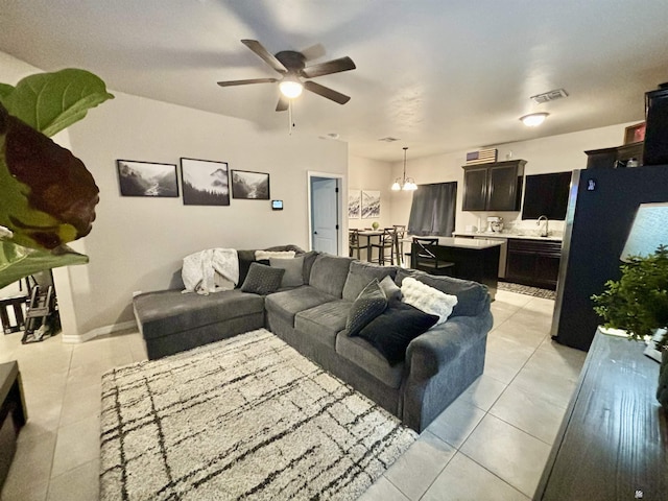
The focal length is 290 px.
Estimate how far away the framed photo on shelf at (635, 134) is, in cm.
334.2
